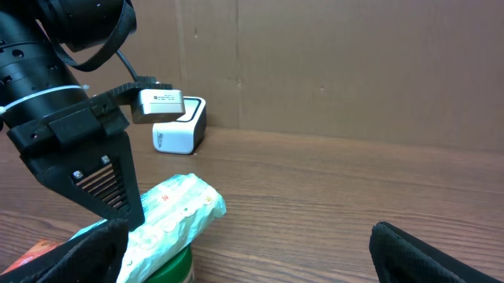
How far away along the pointing direction is the green lid from the gripper fingertips?
A: 2.9 cm
B: 1.4 cm
C: 13.3 cm
D: 6.3 cm
Answer: D: 6.3 cm
Can you confirm the green lid lies to the right of the end effector?
A: No
B: Yes
Answer: A: No
For alignment with the green lid, how much vertical motion in the tool frame does the gripper need?
A: down 9.9 cm
B: up 9.9 cm
Answer: A: down 9.9 cm
